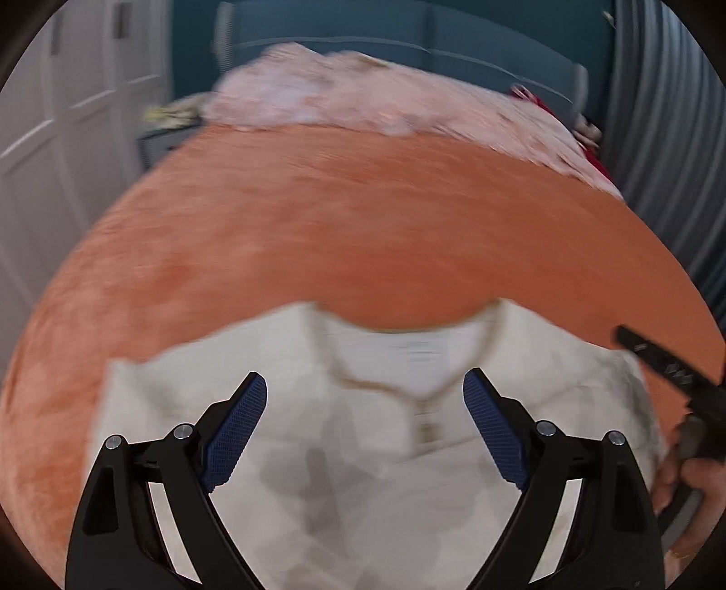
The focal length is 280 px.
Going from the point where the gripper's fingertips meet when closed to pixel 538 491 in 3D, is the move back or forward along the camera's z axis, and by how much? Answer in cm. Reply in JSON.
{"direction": "back", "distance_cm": 8.7}

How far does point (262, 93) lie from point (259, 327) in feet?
2.84

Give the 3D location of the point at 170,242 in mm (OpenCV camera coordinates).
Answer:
(-264, -72, 312)

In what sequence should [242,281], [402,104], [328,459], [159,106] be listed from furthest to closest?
[159,106] > [402,104] > [242,281] > [328,459]

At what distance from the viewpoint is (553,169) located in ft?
2.57

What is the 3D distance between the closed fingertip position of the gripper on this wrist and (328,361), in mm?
65

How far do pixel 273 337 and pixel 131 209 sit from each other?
0.44 metres

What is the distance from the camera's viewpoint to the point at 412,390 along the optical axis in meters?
0.19

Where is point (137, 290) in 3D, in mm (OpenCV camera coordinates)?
(-267, -6, 250)

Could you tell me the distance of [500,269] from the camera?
32.9 centimetres

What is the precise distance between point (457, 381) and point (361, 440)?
0.286 ft

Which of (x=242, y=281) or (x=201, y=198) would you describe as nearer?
(x=242, y=281)

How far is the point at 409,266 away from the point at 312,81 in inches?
30.98

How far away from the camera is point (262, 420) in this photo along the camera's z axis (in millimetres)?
155

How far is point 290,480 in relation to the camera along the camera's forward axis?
0.13 meters

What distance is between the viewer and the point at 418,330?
249 millimetres

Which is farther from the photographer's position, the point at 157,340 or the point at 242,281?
the point at 242,281

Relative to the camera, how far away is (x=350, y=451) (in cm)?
15.0

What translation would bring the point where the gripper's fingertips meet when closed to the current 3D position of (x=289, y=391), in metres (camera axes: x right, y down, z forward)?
(-0.048, 0.028, 0.040)

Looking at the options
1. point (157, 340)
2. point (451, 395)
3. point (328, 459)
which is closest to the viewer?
point (328, 459)

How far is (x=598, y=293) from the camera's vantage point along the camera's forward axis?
1.053 ft

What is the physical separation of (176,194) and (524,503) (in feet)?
1.87

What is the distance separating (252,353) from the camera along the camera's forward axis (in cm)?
18.6

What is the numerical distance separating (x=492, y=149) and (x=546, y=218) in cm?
45.5

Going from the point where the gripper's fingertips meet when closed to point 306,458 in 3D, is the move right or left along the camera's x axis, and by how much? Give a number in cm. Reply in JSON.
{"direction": "left", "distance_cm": 3.4}

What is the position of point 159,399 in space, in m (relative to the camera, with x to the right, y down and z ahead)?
(-0.145, 0.074, 0.148)

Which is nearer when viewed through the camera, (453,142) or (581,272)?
(581,272)
